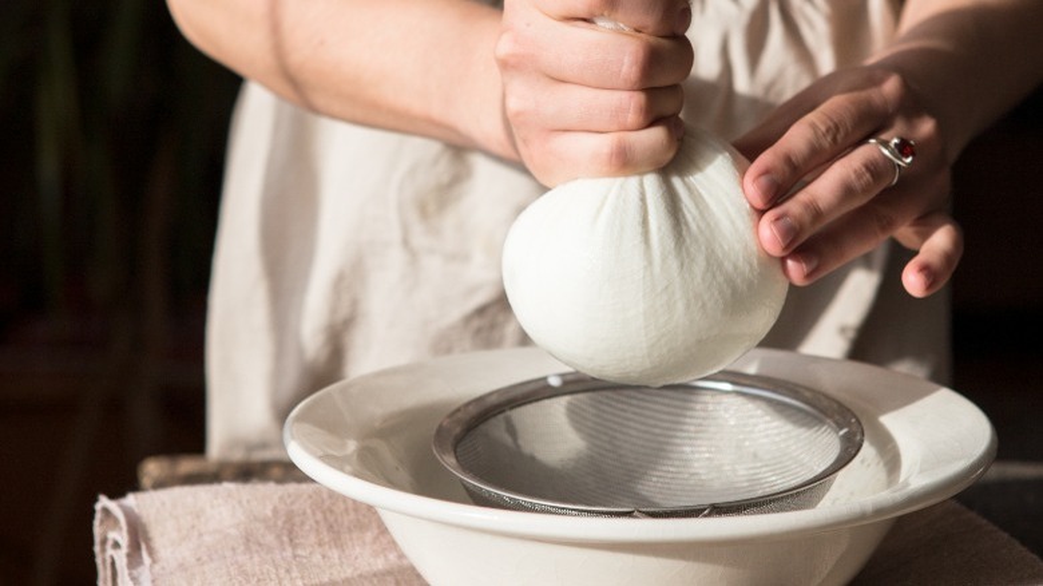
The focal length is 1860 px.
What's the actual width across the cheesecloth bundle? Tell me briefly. The width across the cheesecloth bundle works out to 123mm.
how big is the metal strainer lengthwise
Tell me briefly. The length of the metal strainer is about 219mm.
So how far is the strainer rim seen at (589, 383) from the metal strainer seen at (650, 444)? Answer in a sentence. The strainer rim seen at (589, 383) and the metal strainer seen at (650, 444) sit about 46mm from each other.
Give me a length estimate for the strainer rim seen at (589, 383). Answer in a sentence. The maximum extent of the strainer rim seen at (589, 383) is roughly 216mm.
